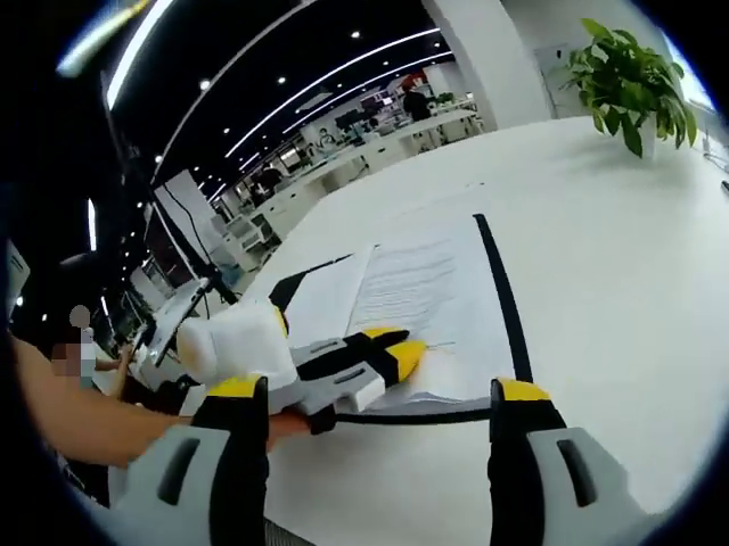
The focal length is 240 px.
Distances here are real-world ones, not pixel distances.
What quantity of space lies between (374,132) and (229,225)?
2.48 metres

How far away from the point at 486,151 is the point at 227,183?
6.27 meters

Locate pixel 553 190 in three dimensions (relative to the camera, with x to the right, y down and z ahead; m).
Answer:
(0.315, -0.157, 0.316)

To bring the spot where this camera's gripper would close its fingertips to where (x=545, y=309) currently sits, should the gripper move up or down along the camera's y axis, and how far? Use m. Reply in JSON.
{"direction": "up", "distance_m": 0.032}

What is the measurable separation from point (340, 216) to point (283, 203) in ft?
7.21

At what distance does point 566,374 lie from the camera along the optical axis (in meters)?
0.14

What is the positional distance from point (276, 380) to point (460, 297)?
0.643 ft

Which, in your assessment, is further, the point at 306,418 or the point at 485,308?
the point at 485,308

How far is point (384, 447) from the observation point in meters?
0.17

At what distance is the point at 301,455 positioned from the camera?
19.5cm

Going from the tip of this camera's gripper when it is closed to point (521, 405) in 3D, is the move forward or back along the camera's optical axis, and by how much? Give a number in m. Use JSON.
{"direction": "back", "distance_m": 0.020}

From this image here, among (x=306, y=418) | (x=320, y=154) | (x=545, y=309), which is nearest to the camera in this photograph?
(x=306, y=418)

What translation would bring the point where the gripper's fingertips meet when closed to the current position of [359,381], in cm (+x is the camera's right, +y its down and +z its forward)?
(-1.5, 1.4, 4.3)

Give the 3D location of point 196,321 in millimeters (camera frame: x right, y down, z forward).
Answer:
(-99, 23, 106)

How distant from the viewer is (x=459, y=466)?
0.431 feet

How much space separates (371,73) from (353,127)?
72.12 inches

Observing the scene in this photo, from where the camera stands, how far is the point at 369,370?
180 millimetres

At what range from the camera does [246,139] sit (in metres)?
4.61

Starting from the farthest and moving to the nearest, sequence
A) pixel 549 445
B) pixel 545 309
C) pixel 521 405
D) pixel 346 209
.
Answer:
pixel 346 209
pixel 545 309
pixel 521 405
pixel 549 445

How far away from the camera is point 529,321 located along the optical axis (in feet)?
0.63

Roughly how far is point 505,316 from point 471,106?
528.6cm

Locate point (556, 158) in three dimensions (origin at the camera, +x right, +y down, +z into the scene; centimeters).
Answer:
(43.2, -28.8, 39.4)

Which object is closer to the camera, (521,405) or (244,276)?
(521,405)

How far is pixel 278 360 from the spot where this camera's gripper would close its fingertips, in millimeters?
62

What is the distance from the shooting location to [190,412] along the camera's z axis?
34.2cm

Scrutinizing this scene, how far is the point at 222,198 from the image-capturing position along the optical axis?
4.96 m

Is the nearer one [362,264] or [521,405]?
[521,405]
